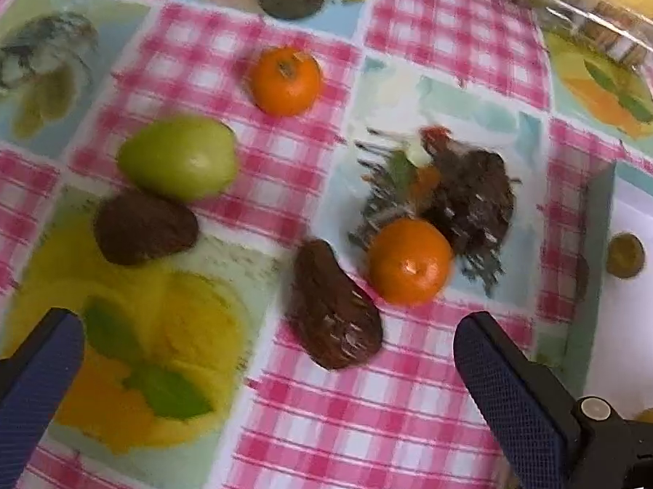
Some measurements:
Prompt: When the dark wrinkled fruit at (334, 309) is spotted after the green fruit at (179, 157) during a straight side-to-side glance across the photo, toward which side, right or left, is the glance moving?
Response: right

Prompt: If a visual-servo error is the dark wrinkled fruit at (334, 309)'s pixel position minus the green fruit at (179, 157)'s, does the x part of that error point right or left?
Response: right

